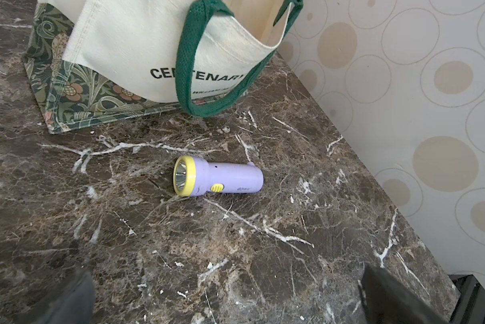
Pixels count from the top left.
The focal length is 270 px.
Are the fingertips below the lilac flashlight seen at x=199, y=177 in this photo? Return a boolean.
True.
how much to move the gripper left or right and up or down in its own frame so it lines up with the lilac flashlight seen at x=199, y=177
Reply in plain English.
It's 1.2 inches to the left and 3.9 inches down in the gripper's frame.
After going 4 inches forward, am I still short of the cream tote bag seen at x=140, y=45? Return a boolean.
True
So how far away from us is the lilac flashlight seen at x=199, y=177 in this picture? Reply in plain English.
It's about 12.3 inches away.
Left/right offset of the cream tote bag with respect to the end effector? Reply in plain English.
Approximately 3.2 inches to the left.
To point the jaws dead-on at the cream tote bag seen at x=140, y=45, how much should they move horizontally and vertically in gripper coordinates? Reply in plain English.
The alignment correction needed for the cream tote bag seen at x=140, y=45 in the gripper's own frame is 3.2 inches to the left and 1.6 inches up.
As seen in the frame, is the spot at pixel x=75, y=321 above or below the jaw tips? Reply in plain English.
In the frame, the spot at pixel x=75, y=321 is below the jaw tips.
